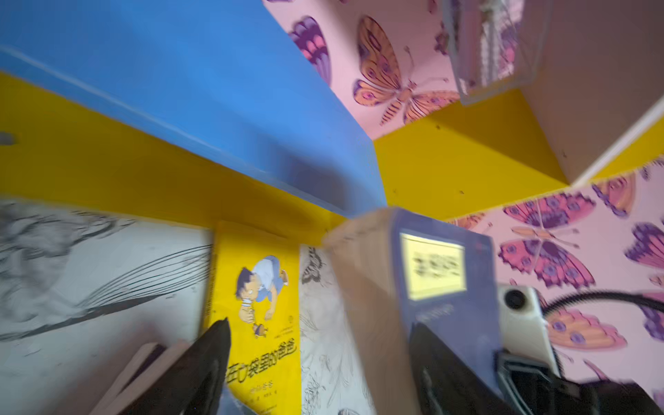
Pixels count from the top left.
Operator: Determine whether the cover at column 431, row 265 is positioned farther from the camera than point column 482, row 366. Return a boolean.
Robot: false
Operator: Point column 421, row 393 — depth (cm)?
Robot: 8.8 centimetres
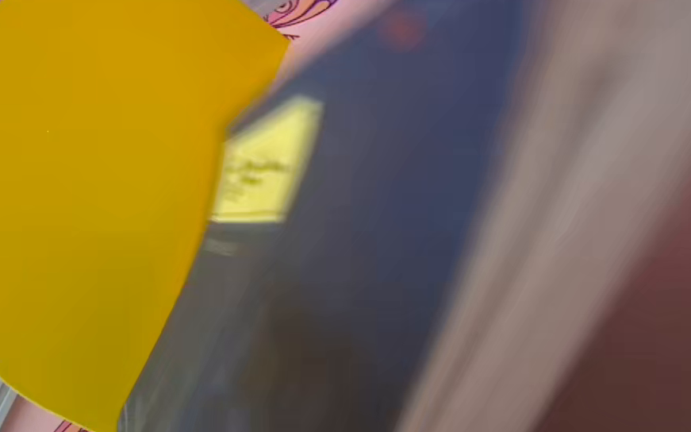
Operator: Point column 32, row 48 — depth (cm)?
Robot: 19.4 centimetres
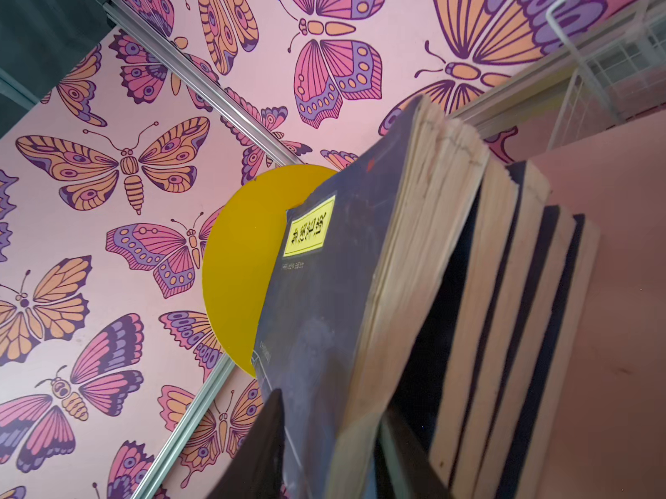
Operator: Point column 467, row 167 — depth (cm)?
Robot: 9.0 centimetres
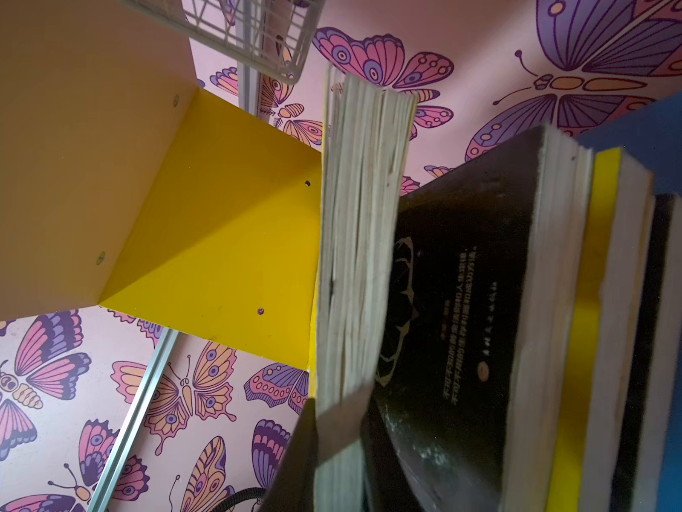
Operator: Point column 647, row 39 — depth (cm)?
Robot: 22.8 centimetres
